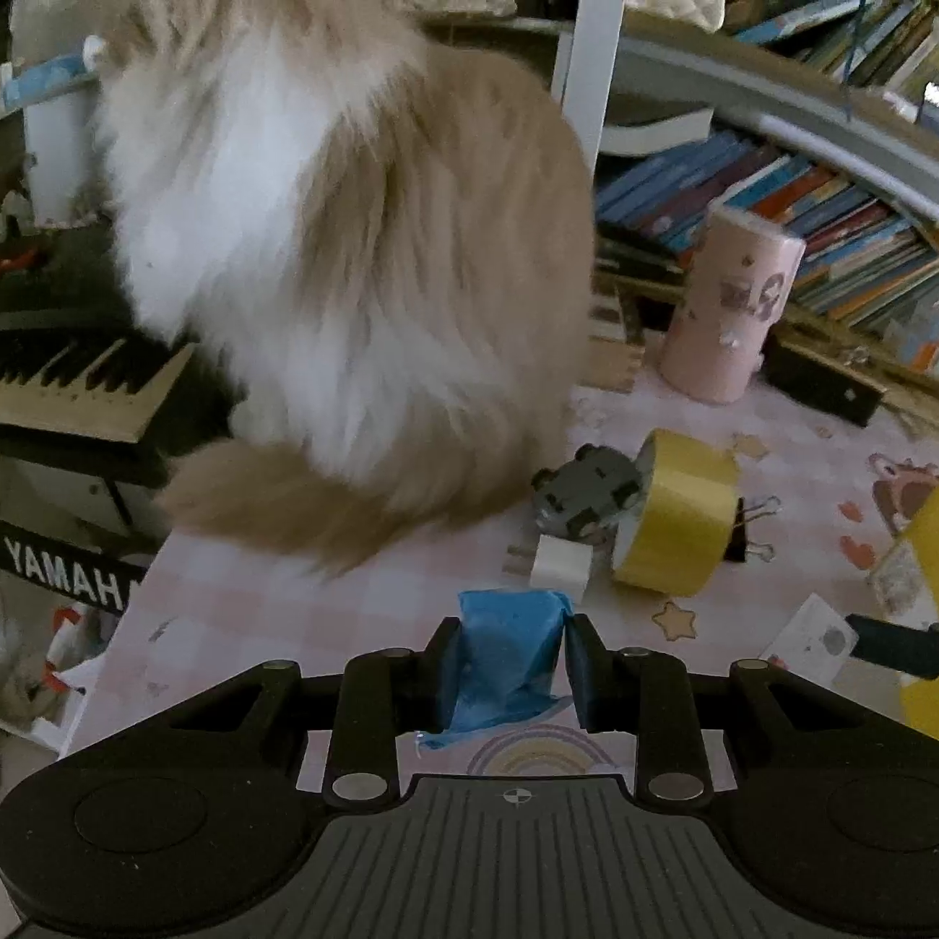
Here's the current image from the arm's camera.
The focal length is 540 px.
Need depth of the grey toy car @ (580, 497) from the camera. Measure in inches. Reply in plain English. The camera is 11 inches from the grey toy car @ (580, 497).
